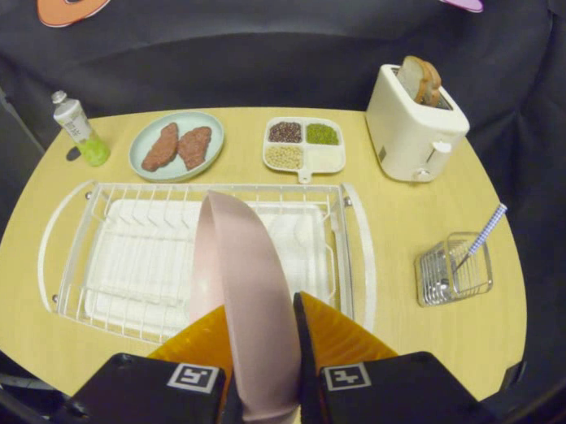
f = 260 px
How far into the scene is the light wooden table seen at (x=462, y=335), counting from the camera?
around 31.1 centimeters
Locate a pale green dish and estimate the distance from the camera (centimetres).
(x=176, y=147), 48.3 centimeters
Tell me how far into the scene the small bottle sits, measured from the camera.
around 37.7 centimeters
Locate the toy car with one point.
This photo doesn't show any toy car.
